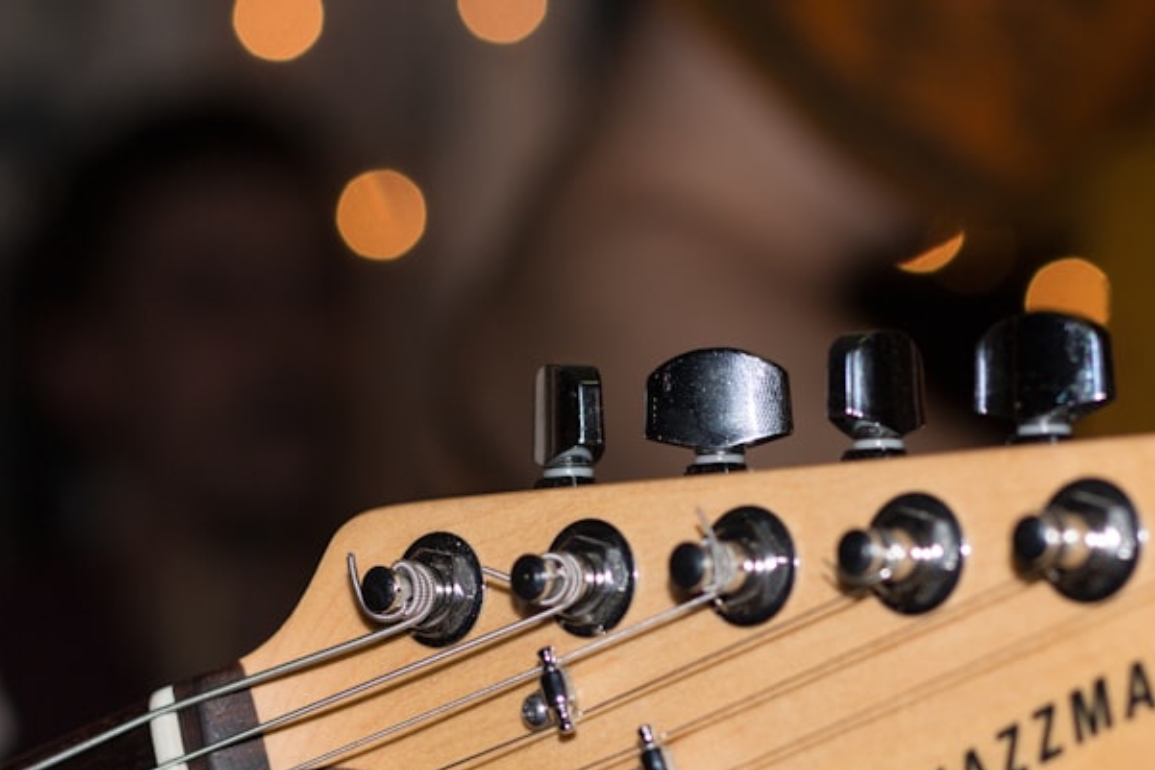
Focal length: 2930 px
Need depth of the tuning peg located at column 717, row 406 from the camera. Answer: Estimated at 42cm.
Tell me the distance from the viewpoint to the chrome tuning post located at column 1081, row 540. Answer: It's 39cm away.
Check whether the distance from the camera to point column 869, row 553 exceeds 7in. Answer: Yes.
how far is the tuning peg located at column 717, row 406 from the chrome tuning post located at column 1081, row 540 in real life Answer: Roughly 6cm.
